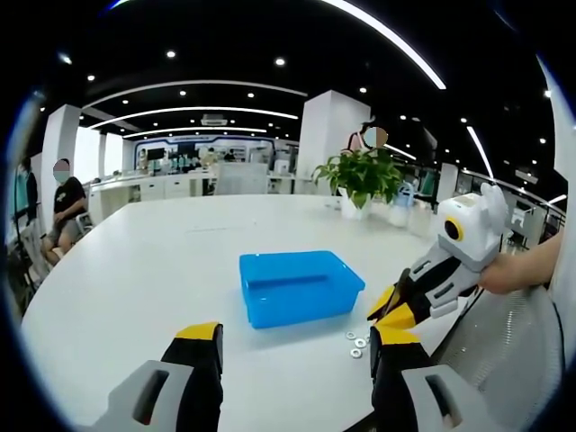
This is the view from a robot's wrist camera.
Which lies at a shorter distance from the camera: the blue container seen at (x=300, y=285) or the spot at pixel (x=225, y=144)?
The blue container seen at (x=300, y=285), I think.
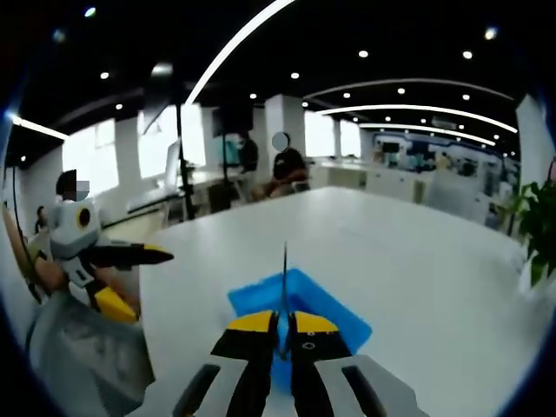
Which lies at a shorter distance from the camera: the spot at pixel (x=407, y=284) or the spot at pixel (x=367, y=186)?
The spot at pixel (x=407, y=284), I think.
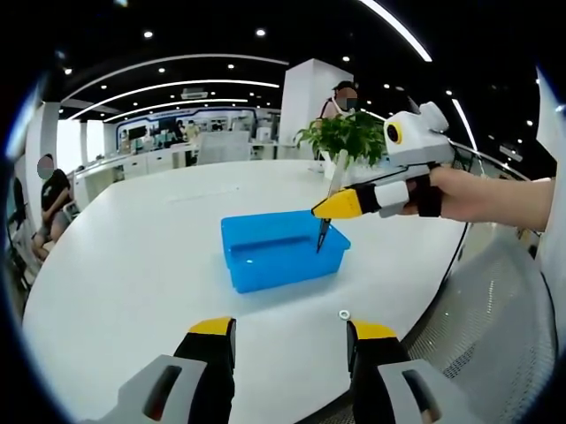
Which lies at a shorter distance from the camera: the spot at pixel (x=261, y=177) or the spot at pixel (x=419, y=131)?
The spot at pixel (x=419, y=131), I think.
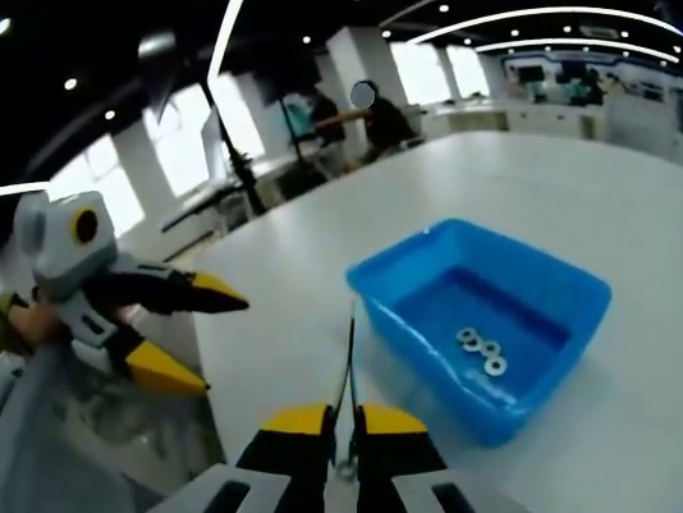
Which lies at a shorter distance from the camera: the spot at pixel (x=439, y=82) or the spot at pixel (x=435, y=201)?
The spot at pixel (x=435, y=201), I think.
